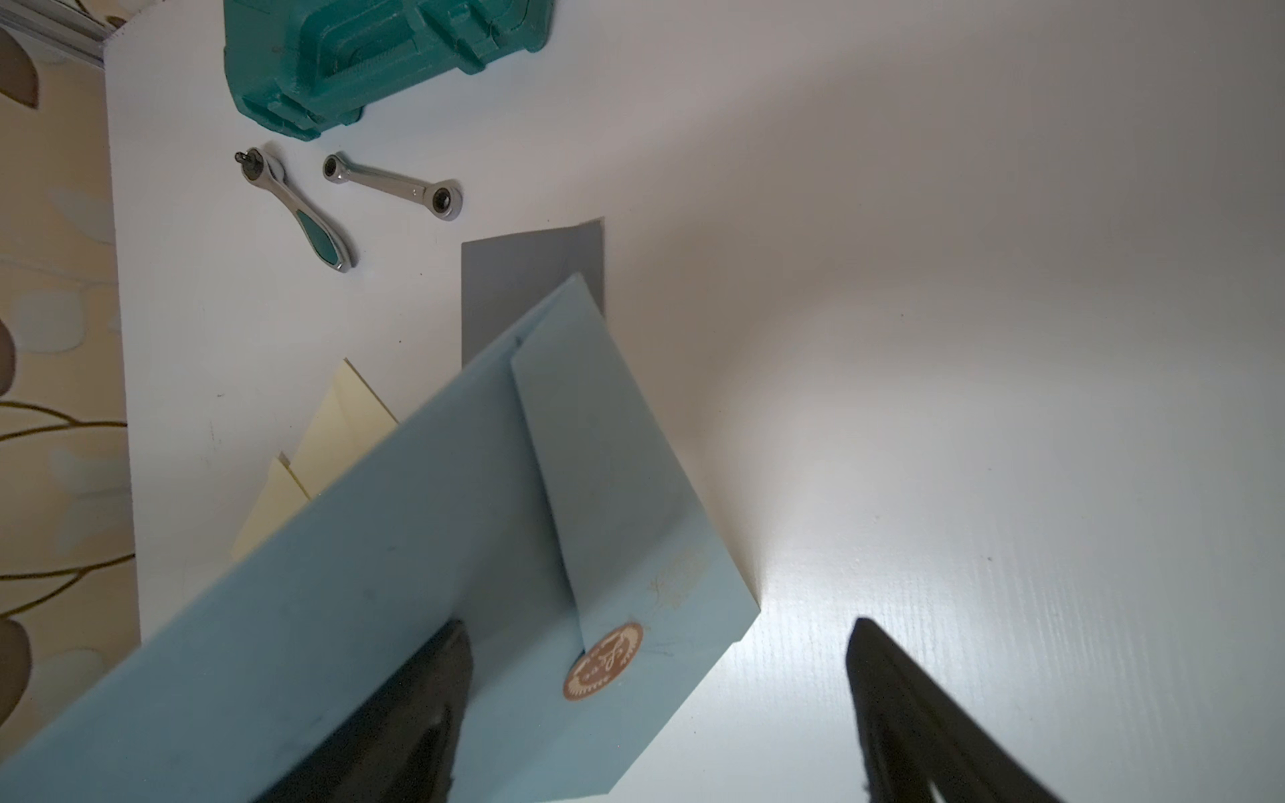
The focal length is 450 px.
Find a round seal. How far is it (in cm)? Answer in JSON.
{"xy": [604, 660], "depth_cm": 15.2}
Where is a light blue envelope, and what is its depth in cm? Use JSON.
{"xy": [419, 557], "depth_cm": 8.2}
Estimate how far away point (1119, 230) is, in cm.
19.2
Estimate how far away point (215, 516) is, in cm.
42.7
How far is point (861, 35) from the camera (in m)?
0.229
